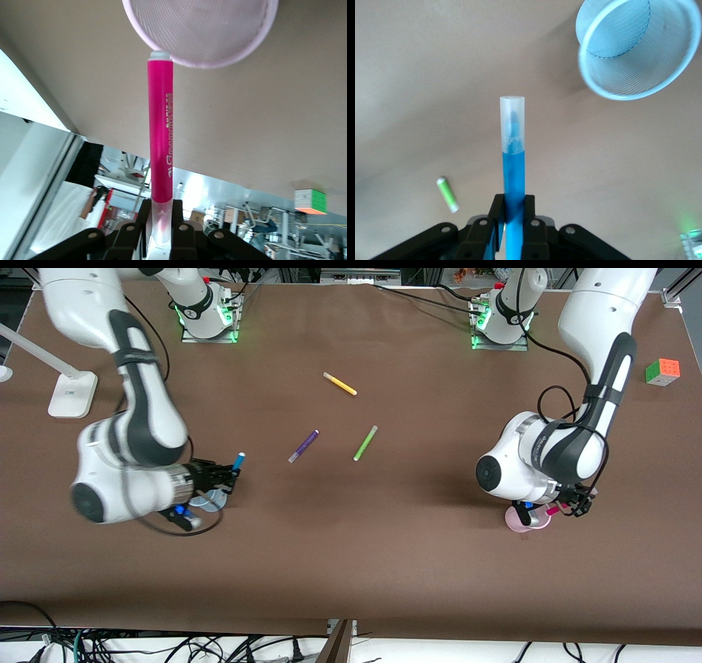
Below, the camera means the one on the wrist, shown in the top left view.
Question: What's the z-distance of the pink cup @ column 200, row 32 from the camera?
Answer: The distance from the camera to the pink cup @ column 200, row 32 is 6in.

Question: Planning a pinch grasp: is the pink marker @ column 161, row 130 narrower than the 1in finger gap?
Answer: yep

